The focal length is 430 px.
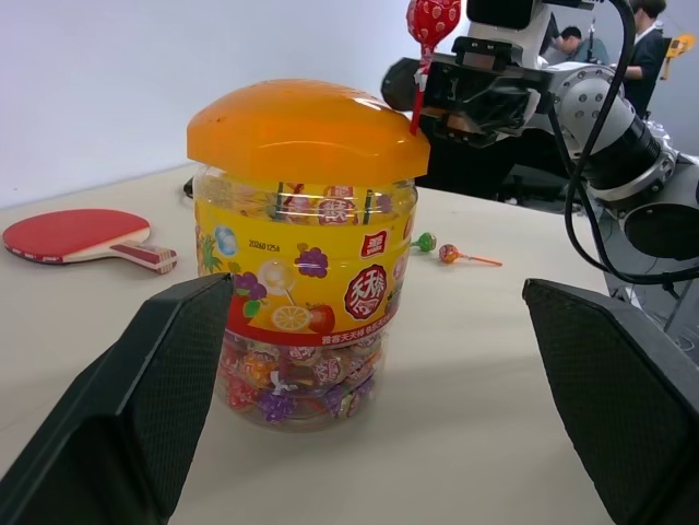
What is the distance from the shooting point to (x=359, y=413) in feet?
1.040

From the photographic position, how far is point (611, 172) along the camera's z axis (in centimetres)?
32.4

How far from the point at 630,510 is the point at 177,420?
7.3 cm

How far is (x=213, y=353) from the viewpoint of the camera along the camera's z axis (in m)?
0.088

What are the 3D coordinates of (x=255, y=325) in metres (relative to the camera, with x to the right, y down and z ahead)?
(-0.053, 0.034, 0.245)

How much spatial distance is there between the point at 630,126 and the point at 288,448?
32.9 cm

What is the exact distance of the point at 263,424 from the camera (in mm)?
285

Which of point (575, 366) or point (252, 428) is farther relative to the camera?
point (252, 428)

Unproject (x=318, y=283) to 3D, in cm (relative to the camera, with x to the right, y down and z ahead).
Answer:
(-1.6, 1.0, 22.9)

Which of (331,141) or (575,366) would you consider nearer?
(575,366)

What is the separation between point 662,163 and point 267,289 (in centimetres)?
30.5

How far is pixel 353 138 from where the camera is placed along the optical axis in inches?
8.07

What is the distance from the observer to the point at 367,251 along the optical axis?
0.228 m

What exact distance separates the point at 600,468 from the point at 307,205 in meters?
0.166

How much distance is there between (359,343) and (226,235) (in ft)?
0.334

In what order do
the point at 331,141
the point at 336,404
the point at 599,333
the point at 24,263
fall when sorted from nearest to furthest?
the point at 599,333
the point at 331,141
the point at 336,404
the point at 24,263

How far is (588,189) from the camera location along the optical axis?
1.191 feet

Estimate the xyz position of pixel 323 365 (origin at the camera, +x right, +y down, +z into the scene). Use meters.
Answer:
(-0.015, 0.060, 0.259)

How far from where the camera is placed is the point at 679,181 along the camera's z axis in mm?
322

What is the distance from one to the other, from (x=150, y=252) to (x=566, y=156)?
393 millimetres

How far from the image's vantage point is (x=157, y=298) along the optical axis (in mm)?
77

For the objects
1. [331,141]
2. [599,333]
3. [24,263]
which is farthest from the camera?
[24,263]

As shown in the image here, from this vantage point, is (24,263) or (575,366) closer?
(575,366)
